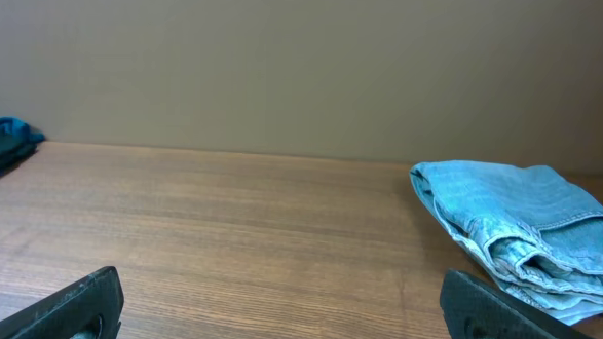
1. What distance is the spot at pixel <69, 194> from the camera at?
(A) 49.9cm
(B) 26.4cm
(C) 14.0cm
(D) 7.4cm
(A) 49.9cm
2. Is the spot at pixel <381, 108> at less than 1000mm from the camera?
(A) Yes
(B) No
(A) Yes
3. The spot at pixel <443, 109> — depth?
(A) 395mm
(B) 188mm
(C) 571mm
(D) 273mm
(C) 571mm
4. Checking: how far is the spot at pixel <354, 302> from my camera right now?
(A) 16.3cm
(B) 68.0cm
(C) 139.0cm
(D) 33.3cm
(D) 33.3cm
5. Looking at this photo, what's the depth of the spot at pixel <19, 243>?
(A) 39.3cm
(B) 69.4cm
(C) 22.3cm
(A) 39.3cm
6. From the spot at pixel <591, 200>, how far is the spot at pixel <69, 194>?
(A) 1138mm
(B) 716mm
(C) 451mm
(B) 716mm
